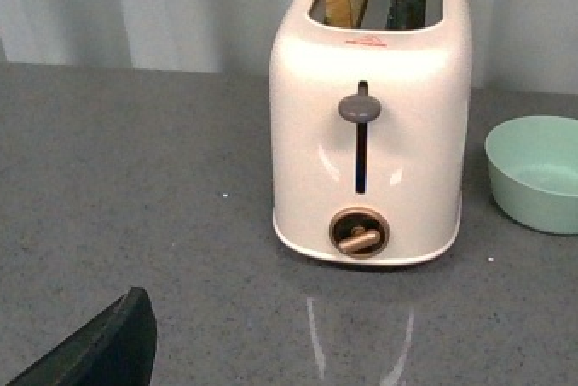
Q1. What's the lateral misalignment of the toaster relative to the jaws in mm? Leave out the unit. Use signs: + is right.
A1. -3

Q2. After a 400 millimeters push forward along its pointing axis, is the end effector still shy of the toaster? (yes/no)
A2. no

